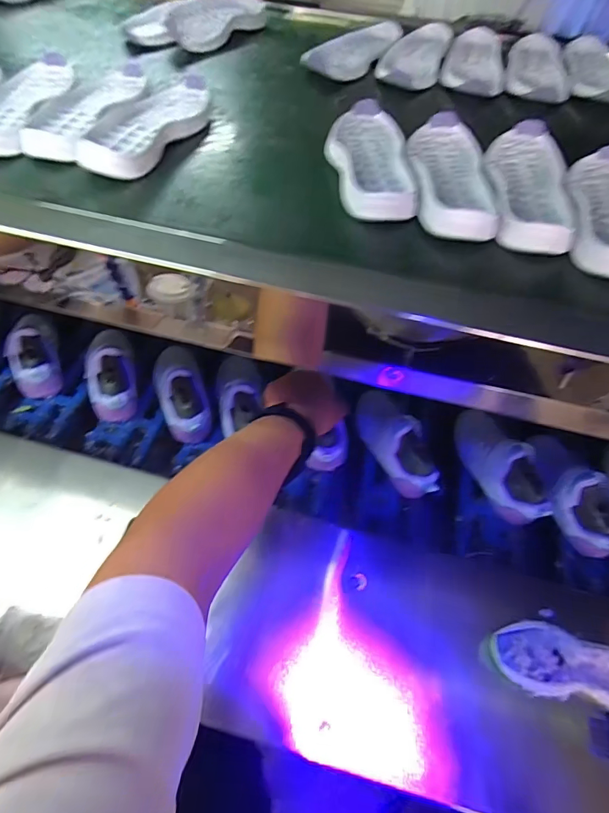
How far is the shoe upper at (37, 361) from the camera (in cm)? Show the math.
Opposite edges: (28, 314), (38, 399)
Physical span ≈ 13.9 cm
Span in pixels = √((38 − 28)² + (399 − 314)²) = 86 px
Focal length ≈ 430 px
Distance from the camera = focal length × physical span / span in pixels = 430 × 13.9 / 86 = 69.5 cm
